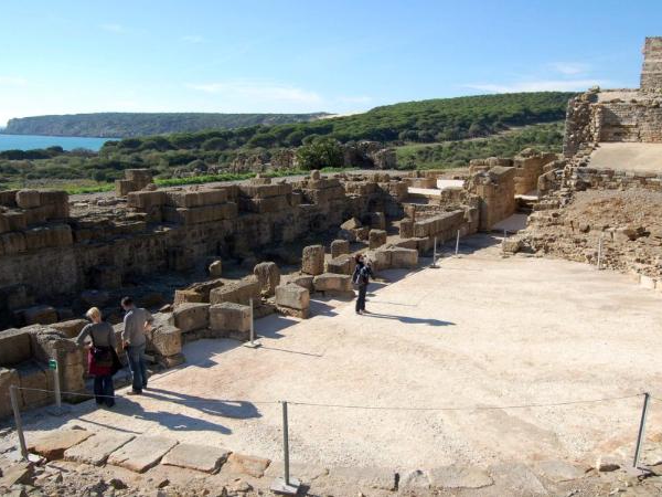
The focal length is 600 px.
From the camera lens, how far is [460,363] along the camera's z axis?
897cm

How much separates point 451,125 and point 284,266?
6185cm

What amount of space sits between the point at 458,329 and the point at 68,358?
20.3ft

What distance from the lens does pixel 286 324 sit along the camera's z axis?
36.4 feet

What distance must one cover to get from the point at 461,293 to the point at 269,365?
5.31 m

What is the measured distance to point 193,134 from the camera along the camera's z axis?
73013 millimetres

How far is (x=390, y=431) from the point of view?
7025 millimetres

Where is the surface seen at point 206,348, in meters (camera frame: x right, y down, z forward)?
(-2.05, 1.65, 9.96)

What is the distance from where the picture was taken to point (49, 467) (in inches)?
253

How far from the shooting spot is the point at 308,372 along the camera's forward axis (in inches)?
345

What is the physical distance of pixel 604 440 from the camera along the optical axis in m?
6.72

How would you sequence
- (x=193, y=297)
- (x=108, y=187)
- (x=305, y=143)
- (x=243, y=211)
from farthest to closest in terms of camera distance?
(x=305, y=143)
(x=108, y=187)
(x=243, y=211)
(x=193, y=297)

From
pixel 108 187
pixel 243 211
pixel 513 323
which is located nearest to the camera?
pixel 513 323

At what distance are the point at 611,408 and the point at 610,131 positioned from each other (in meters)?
21.5

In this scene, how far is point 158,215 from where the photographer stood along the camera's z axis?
1926cm

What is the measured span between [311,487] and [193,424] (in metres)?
2.09

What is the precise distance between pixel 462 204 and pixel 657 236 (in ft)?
25.0

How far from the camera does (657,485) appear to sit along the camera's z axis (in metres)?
5.75

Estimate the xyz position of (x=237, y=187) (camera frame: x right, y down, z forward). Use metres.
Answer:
(-3.38, -2.23, 21.88)

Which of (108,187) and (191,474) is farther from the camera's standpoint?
(108,187)

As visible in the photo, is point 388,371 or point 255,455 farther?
point 388,371

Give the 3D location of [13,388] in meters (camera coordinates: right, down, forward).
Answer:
(-3.44, 1.51, 6.63)

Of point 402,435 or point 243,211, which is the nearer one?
point 402,435
